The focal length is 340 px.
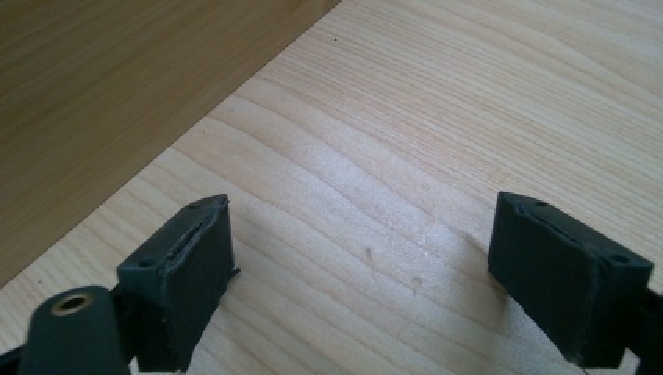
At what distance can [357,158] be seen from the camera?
120mm

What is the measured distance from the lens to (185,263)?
0.062m

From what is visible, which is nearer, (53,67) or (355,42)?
(53,67)

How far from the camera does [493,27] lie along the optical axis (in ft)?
0.511

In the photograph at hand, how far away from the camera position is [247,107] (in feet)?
0.432

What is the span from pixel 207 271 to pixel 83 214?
64 mm

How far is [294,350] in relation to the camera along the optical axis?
90mm

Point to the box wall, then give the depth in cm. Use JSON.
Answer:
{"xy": [100, 94], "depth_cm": 9.3}

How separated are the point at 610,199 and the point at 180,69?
0.148 metres

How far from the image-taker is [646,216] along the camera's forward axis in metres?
0.109

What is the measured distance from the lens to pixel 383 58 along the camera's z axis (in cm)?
14.5

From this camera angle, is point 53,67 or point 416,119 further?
point 416,119

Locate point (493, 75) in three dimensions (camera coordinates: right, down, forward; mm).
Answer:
(67, -46, 140)

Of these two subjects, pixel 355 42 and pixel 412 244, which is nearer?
pixel 412 244

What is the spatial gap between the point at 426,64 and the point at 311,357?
0.120 m

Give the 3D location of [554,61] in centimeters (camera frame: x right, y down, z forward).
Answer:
(9.6, -5.4, 14.4)

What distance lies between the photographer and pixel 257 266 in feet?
0.331
